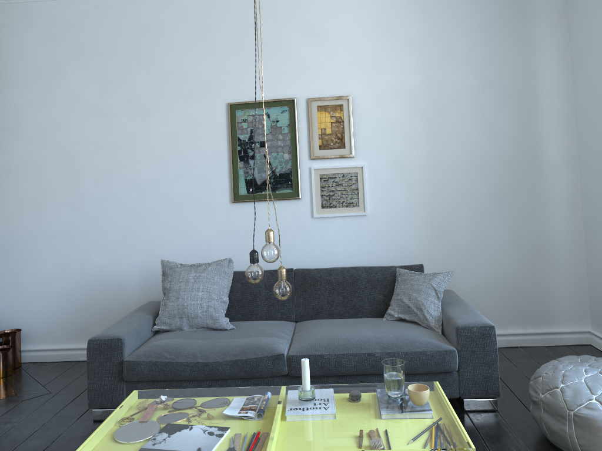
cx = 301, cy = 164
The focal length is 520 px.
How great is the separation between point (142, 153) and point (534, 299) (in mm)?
3326

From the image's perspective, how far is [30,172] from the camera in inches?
169

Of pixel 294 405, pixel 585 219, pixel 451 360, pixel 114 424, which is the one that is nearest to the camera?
pixel 451 360

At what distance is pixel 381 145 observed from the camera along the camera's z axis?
415cm

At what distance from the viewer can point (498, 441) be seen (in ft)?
8.41

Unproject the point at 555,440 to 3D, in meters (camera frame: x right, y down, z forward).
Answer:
(1.19, 1.29, 2.42)

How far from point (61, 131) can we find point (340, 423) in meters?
9.10

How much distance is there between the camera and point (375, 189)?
4133 mm

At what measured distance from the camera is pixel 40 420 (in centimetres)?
307

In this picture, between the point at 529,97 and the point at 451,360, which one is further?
the point at 529,97

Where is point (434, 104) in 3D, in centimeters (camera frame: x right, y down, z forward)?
(107, -47, 414)

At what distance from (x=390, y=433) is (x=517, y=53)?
29.8 ft

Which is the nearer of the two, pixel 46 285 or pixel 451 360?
pixel 451 360

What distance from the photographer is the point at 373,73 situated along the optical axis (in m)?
4.17

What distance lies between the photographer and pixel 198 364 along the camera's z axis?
2.97 meters

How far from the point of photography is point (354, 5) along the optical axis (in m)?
4.21

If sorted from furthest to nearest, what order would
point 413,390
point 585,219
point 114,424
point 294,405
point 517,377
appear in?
point 294,405 > point 114,424 > point 585,219 > point 517,377 > point 413,390

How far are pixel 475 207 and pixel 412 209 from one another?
0.49 metres

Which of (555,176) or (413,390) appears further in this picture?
(555,176)

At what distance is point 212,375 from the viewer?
2956mm

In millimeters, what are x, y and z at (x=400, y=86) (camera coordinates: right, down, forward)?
(800, -626, 4159)

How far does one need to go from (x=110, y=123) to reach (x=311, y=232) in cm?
189

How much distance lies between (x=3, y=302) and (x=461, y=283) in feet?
12.2
